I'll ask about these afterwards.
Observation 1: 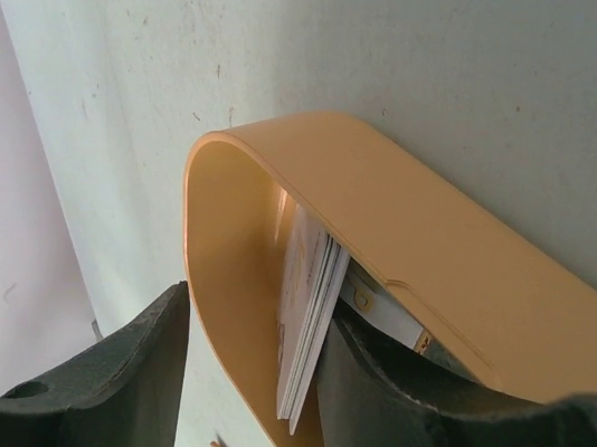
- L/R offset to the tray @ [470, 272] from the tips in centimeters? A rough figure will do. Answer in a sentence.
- The arm's lateral step to align the jaws with the tray @ [470, 272] is 4 cm right.
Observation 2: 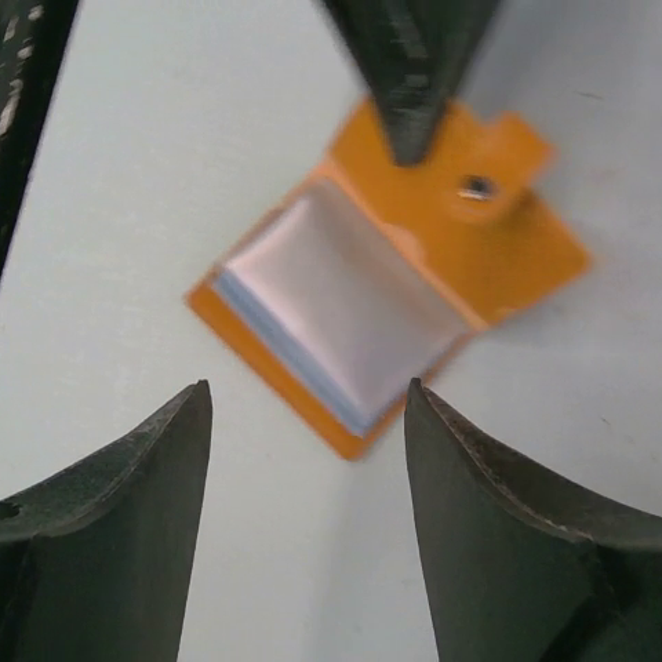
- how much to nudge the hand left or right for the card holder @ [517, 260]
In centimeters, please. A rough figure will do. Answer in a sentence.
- The lateral move that lines the hand up with the card holder @ [517, 260] is 8 cm right.
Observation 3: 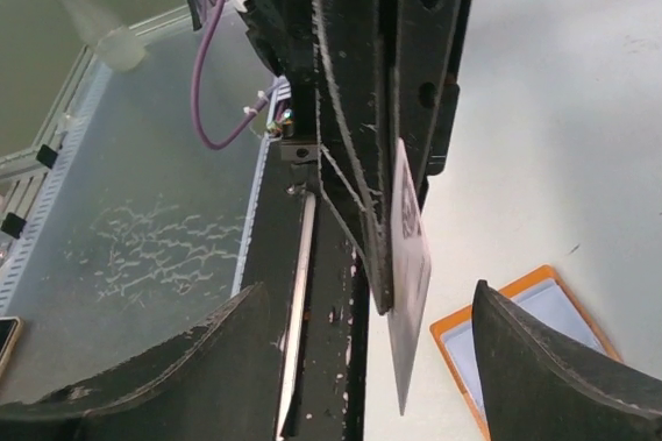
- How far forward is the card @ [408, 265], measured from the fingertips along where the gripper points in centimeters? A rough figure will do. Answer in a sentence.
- The along-axis distance from the fingertips to the card @ [408, 265] works out to 2 cm.
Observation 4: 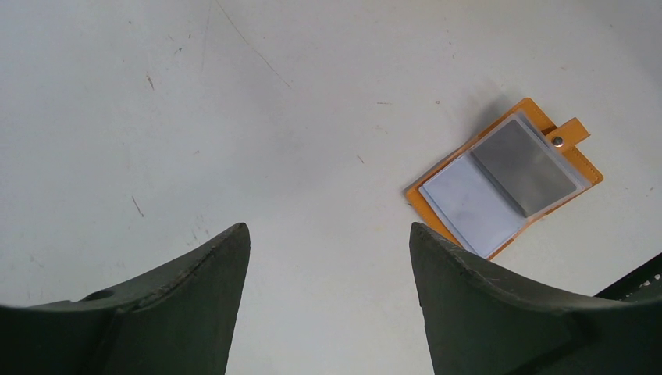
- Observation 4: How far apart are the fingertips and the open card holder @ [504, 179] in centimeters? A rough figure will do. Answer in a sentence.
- Measured from the fingertips, the open card holder @ [504, 179] is 25 cm away.
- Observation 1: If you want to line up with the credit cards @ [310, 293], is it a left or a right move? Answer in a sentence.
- Horizontally, the credit cards @ [310, 293] is offset from the gripper to the right.
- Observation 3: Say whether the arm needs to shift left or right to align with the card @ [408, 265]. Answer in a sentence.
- With the gripper as reference, the card @ [408, 265] sits to the right.
